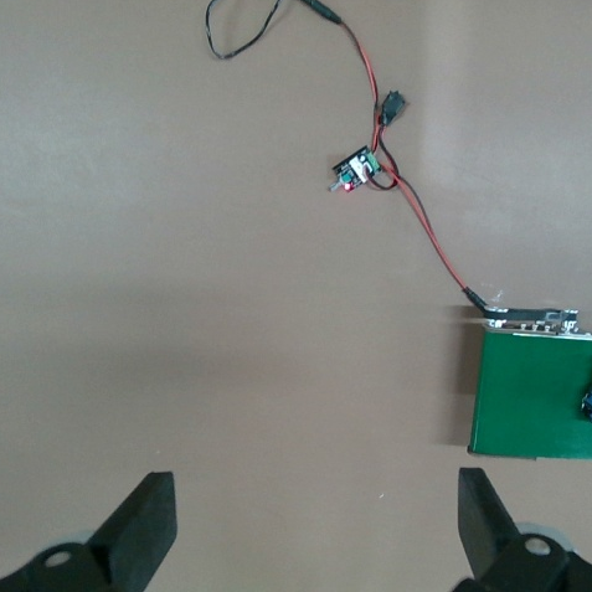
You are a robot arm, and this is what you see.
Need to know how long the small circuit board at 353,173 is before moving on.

Approx. 6.6cm.

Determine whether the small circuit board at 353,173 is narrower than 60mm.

Yes.

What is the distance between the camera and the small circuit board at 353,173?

Approx. 57.8cm.

